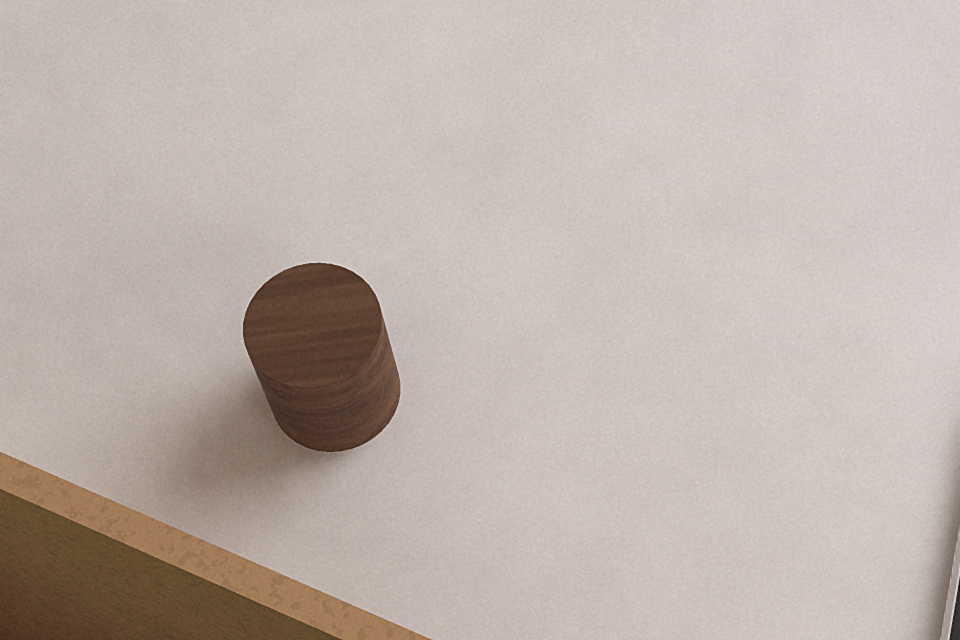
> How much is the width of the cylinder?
Approximately 3.8cm.
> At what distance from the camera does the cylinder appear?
It's about 56.1cm away.
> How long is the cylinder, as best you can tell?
That's around 5.8cm.
